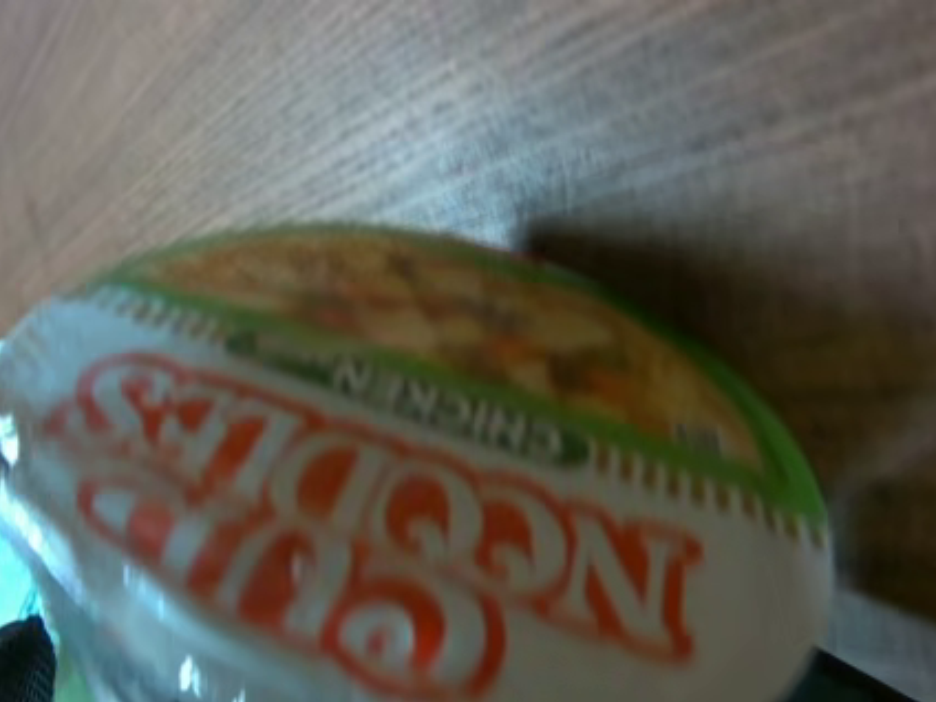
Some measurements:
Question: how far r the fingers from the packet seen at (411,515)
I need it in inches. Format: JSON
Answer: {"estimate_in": 1.3}

